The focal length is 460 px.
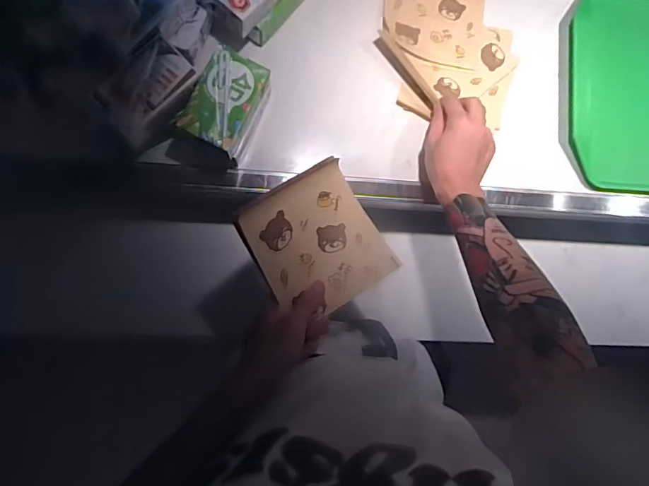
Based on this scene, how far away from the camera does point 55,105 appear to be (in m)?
0.54

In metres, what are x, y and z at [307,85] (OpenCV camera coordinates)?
(-0.023, -0.213, 0.627)

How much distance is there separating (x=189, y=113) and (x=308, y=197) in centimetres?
16.1

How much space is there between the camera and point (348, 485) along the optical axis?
12.72 inches

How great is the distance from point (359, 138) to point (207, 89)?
0.702 feet

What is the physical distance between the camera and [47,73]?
0.51 metres

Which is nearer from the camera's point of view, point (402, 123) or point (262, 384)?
point (262, 384)

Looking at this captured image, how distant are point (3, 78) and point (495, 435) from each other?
1047 mm

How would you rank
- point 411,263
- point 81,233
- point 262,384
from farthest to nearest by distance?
point 411,263
point 81,233
point 262,384

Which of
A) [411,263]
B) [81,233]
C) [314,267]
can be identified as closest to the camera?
[314,267]

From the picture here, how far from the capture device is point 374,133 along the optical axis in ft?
2.06

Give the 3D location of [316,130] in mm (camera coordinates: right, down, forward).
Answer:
(-11, -153, 629)

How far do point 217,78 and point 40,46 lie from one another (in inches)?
7.22

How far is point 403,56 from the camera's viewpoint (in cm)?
60.3

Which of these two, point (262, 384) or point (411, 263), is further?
point (411, 263)

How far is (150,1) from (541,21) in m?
0.53

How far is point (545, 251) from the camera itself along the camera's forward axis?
0.77 meters

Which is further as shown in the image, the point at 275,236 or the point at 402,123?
the point at 402,123

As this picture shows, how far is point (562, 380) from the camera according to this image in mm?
394

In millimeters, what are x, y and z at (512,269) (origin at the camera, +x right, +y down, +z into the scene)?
(185, 26, 455)

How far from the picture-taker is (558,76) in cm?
66.2

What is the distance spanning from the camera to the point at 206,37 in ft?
1.92

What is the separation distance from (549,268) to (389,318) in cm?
28.8
